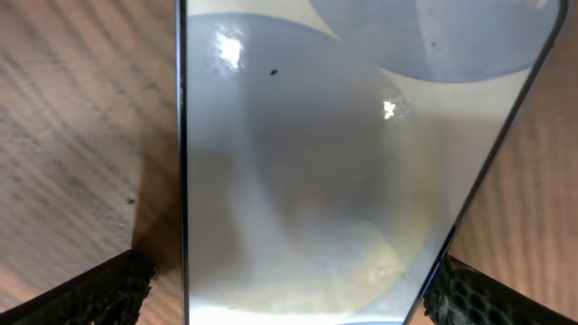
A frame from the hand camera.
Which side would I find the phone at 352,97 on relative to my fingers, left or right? right
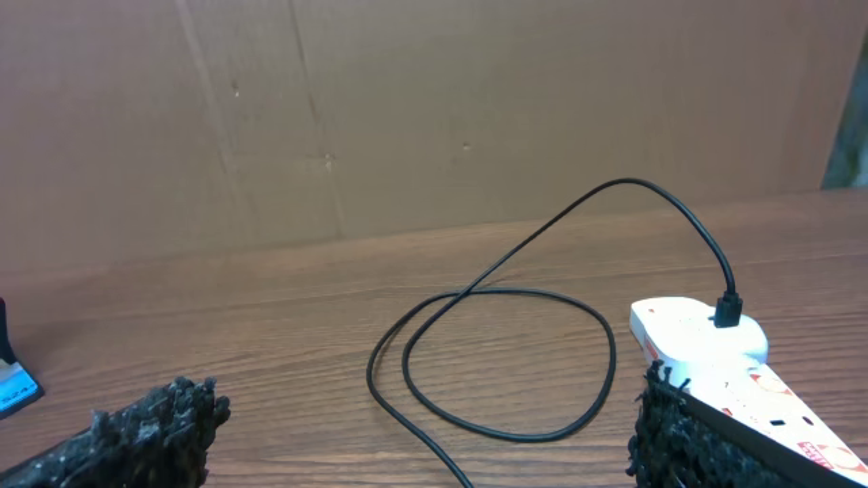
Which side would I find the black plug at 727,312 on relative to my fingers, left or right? right
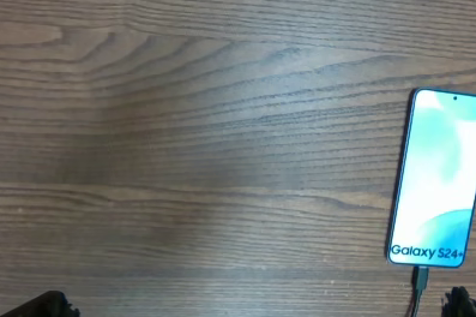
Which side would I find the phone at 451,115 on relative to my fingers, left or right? right
